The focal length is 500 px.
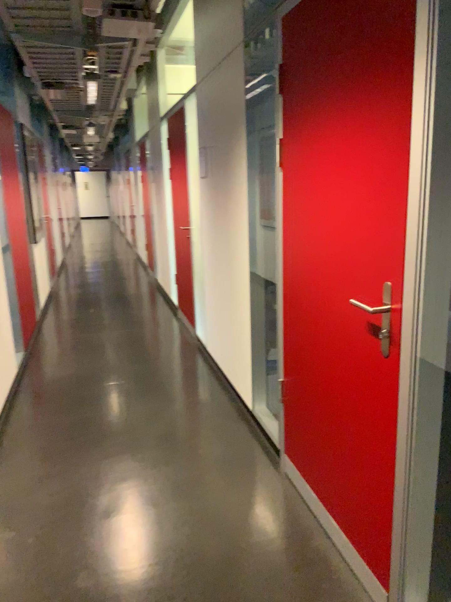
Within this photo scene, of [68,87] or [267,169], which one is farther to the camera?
[68,87]

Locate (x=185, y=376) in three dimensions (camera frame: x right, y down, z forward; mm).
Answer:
(-298, 626, 3822)

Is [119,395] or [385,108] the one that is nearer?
[385,108]

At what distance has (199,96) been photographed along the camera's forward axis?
337 cm

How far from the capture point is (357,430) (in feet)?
5.69

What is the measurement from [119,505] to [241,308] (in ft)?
4.23

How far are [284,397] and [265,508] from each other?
51 cm

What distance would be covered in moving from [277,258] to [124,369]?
1.91 meters

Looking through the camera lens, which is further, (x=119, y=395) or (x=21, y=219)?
(x=21, y=219)

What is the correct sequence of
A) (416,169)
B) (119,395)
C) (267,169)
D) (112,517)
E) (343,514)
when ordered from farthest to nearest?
(119,395) > (267,169) > (112,517) > (343,514) > (416,169)

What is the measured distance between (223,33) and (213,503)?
250cm

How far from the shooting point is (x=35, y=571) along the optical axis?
1.92 metres

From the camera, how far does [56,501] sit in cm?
236

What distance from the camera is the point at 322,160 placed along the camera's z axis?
5.99 ft

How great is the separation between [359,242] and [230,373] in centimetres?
200

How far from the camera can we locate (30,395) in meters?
3.52

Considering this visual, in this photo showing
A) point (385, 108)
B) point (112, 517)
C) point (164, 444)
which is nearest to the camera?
point (385, 108)

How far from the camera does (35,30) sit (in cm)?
273

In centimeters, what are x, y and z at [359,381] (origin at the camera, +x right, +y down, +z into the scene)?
(46, 29, 170)

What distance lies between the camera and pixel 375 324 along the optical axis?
5.16ft

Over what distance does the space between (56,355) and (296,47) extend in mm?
3279

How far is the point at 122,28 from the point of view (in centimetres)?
276

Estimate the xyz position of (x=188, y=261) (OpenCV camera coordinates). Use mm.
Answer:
(-334, -304, 4559)
